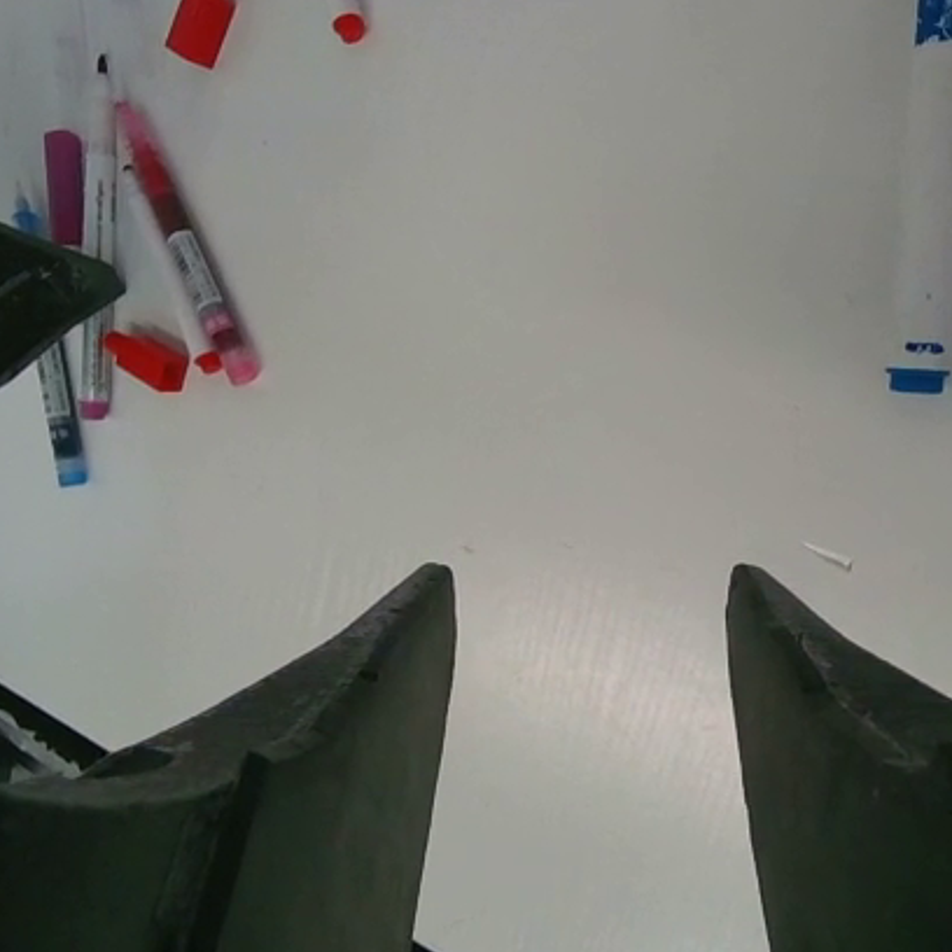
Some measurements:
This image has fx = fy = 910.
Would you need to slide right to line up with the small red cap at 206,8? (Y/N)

N

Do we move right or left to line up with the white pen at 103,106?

Left

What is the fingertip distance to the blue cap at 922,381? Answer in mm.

Around 113 millimeters

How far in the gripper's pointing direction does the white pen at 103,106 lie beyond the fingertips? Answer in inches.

Around 9.5 inches

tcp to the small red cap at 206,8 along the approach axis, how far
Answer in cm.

Around 23.4 centimeters

